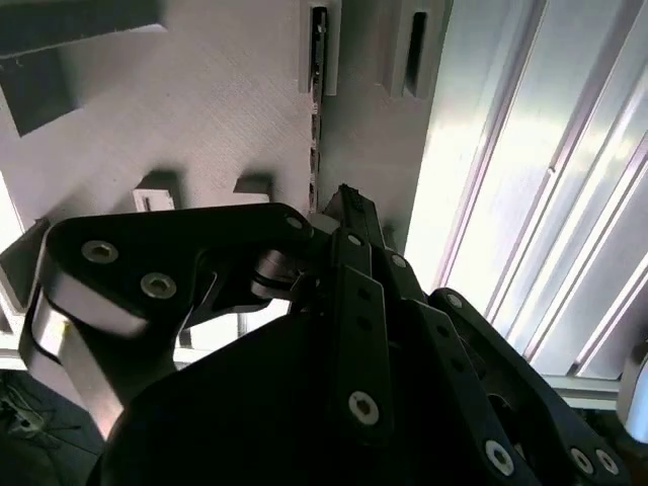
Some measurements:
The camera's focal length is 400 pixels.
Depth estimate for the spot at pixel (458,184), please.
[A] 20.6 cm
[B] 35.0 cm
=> A
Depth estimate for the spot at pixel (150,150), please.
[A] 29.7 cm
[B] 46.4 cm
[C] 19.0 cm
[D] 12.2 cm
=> C
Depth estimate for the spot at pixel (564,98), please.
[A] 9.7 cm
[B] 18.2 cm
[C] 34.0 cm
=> B
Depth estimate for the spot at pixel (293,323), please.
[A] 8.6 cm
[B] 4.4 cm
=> A
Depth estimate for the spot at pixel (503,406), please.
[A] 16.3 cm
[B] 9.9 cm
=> B
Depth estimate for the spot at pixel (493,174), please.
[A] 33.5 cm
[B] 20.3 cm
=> B
